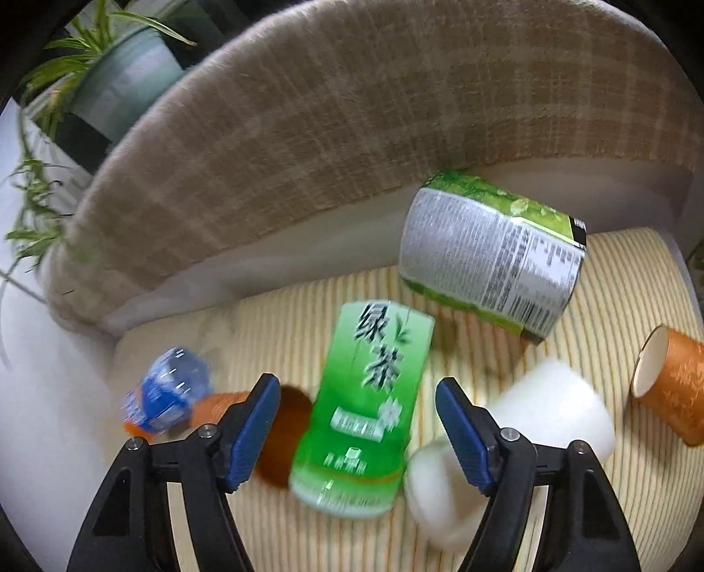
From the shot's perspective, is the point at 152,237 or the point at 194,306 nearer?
the point at 152,237

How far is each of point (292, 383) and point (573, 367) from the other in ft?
0.70

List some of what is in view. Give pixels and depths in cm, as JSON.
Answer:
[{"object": "green tea bottle", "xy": [364, 414], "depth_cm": 12.4}]

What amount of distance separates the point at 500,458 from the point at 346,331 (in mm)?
98

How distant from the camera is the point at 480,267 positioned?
123mm

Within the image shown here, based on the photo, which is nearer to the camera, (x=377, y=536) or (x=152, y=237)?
(x=377, y=536)

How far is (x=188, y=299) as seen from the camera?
30.7 cm

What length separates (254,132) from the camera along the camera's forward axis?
128mm

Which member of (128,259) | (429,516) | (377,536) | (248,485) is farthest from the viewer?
(128,259)

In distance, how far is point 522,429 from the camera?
0.278ft

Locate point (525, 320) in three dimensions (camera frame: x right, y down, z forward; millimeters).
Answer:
(87, 9, 119)

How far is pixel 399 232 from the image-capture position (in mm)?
220

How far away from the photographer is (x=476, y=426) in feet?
0.25

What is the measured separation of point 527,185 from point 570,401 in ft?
0.55

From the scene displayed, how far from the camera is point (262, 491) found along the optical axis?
180 mm

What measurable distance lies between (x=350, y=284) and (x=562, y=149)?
0.21 meters

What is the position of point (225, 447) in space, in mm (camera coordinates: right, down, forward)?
(-38, 42, 66)

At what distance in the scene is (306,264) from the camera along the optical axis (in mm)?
255
